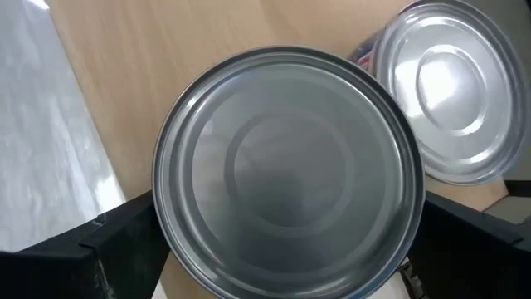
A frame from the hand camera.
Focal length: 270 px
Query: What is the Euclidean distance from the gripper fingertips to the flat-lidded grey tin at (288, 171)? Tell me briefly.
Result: The flat-lidded grey tin at (288, 171) lies roughly 1.2 in from the fingertips.
